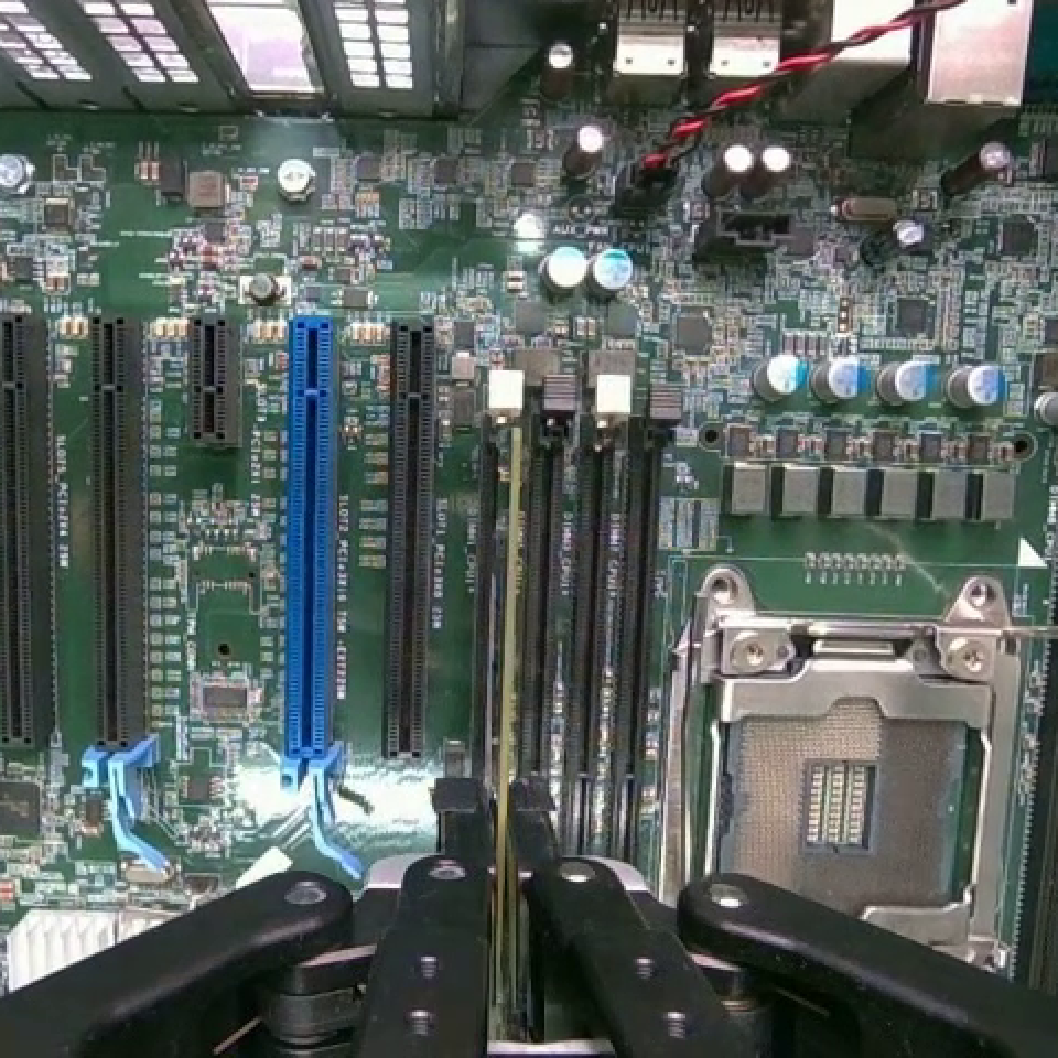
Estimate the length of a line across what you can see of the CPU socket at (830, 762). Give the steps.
Actual size ≈ 7.7 cm
Endpoints: (669, 755), (1014, 771)
Size in pixels = √((1014 - 669)² + (771 - 755)²) = 345 px
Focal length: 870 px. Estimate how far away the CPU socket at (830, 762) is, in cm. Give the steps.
Depth = focal length × actual size / size in pixels = 870 × 7.7 / 345 = 19.4 cm
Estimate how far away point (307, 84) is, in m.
0.166
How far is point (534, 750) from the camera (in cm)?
19.0
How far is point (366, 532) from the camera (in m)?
0.188
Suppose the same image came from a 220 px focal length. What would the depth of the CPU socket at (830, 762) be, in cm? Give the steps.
Depth = focal length × actual size / size in pixels = 220 × 7.7 / 345 = 4.9 cm
